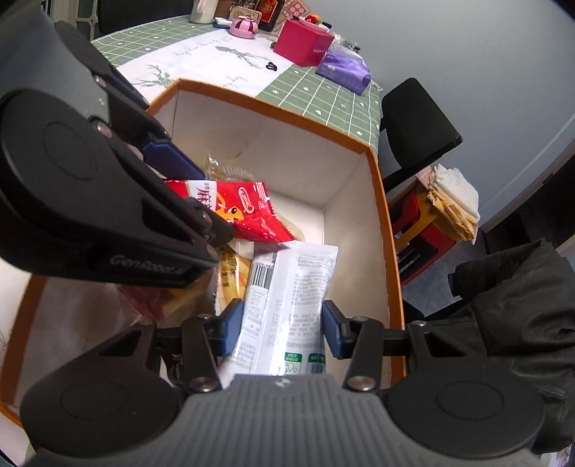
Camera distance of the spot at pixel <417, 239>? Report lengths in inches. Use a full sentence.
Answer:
Seen from the camera, the spot at pixel <417, 239> lies at a depth of 37.5 inches.
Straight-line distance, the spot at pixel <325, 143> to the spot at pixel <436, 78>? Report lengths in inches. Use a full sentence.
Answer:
The distance of the spot at pixel <325, 143> from the spot at pixel <436, 78> is about 35.4 inches.
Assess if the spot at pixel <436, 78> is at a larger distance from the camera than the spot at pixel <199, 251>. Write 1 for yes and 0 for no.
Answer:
1
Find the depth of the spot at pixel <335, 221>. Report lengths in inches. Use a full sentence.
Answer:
The spot at pixel <335, 221> sits 11.7 inches from the camera.
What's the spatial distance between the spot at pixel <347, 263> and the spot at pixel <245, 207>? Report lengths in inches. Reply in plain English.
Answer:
Straight-line distance, the spot at pixel <347, 263> to the spot at pixel <245, 207>: 4.5 inches.
